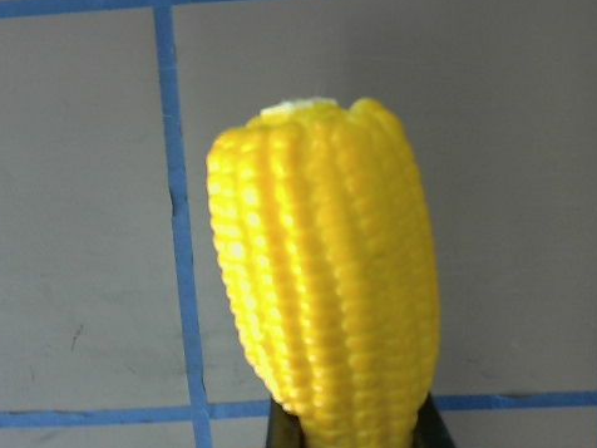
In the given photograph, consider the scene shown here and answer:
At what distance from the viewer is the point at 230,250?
5.08 inches

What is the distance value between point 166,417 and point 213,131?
0.572 feet

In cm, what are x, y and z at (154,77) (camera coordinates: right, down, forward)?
(-7.8, -7.9, 31.3)

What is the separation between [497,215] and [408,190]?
206mm

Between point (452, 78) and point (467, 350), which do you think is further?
point (467, 350)

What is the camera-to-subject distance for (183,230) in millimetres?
329

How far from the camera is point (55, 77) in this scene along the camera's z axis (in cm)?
31.6

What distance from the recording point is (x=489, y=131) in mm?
308

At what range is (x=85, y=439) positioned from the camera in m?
0.359

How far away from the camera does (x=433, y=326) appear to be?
141 millimetres

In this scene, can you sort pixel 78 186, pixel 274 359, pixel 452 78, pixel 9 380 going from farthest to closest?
pixel 9 380, pixel 78 186, pixel 452 78, pixel 274 359

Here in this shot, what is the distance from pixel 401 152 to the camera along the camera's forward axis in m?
0.130

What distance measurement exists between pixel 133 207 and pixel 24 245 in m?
0.069

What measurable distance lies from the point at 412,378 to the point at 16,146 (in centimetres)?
27.6

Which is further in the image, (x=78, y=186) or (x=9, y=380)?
(x=9, y=380)

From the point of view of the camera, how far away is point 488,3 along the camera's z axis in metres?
0.296

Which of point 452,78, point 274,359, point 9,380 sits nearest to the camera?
point 274,359

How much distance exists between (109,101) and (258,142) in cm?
22.3

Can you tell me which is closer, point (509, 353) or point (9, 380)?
point (509, 353)

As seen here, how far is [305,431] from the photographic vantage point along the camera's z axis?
0.138m

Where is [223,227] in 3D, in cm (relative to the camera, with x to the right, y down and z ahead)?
(-1.6, 0.1, 12.8)

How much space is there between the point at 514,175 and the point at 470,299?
0.073 m

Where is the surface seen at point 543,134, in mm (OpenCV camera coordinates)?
(131, -48, 307)
